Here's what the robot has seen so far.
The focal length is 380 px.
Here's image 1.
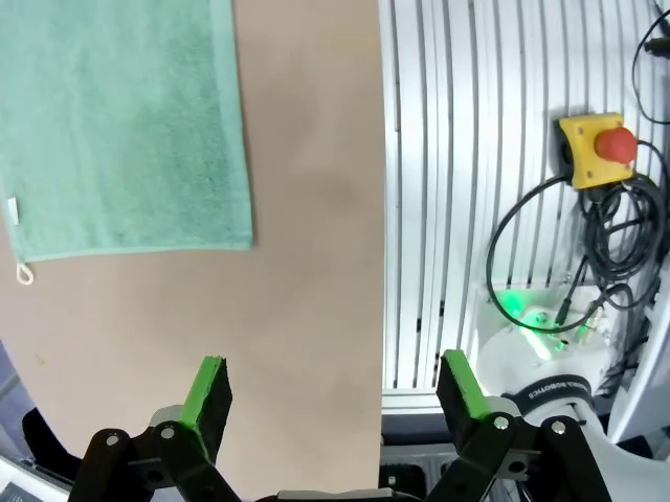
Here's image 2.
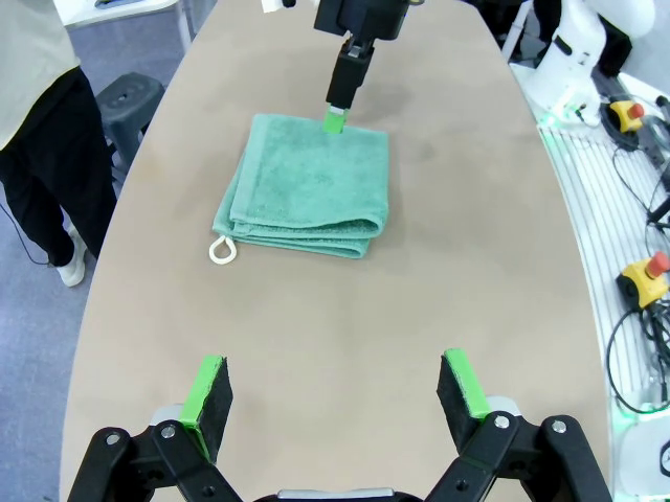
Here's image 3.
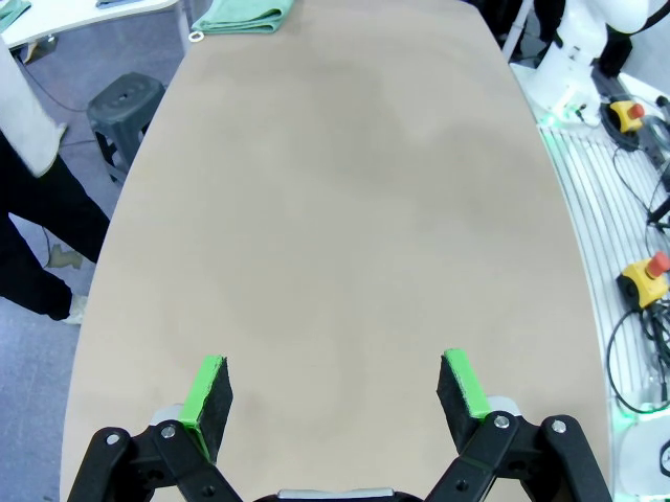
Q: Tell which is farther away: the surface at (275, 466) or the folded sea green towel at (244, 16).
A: Of the surface at (275, 466) and the folded sea green towel at (244, 16), the one sitting further away is the folded sea green towel at (244, 16).
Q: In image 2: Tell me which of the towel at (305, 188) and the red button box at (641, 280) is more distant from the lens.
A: Looking at the towel at (305, 188) and the red button box at (641, 280), the one further back is the red button box.
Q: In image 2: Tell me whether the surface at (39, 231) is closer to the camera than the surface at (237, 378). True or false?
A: False.
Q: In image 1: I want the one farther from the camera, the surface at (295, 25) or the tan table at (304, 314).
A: Checking the surface at (295, 25) against the tan table at (304, 314), the farther from the camera turns out to be the tan table at (304, 314).
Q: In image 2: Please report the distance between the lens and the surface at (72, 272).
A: The camera sees the surface at (72, 272) at a depth of 1.218 meters.
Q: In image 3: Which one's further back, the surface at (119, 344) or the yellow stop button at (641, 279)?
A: Of the surface at (119, 344) and the yellow stop button at (641, 279), the one with the larger depth is the yellow stop button at (641, 279).
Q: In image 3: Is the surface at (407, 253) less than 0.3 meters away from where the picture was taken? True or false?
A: False.
